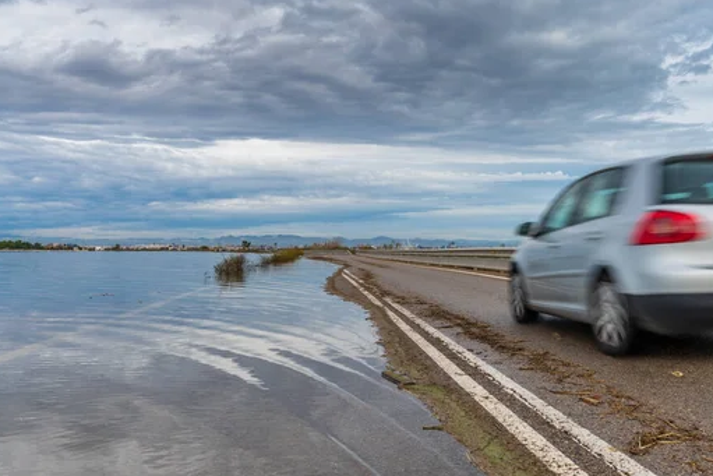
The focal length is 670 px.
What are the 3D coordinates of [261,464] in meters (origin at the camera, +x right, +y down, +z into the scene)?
(-0.48, 1.14, 3.42)

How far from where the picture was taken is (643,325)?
18.8 feet

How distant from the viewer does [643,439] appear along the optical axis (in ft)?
12.0

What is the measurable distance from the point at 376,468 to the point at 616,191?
4231mm

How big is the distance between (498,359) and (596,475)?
3232mm

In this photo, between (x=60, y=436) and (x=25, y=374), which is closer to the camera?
(x=60, y=436)

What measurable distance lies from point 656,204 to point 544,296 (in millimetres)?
2557

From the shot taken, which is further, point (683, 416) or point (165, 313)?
point (165, 313)

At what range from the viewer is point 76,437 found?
3.93m

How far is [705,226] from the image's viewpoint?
5350 mm

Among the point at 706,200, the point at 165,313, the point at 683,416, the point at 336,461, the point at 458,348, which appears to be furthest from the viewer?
the point at 165,313

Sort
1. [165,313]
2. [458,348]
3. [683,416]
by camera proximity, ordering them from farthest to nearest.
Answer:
[165,313] > [458,348] > [683,416]

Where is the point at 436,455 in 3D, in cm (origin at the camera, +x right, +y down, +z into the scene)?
(42, 114, 352)

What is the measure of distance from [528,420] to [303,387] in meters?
1.93

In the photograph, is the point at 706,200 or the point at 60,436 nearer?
the point at 60,436

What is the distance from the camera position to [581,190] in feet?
24.5

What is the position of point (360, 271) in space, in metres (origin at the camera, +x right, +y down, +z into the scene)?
(0.19, 1.47, 29.44)

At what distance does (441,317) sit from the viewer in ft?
33.0

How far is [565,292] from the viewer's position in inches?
288

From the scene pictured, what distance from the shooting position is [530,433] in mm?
3814

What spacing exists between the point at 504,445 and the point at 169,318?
781 centimetres

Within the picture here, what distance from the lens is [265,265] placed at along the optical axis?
125ft

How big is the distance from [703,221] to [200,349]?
200 inches
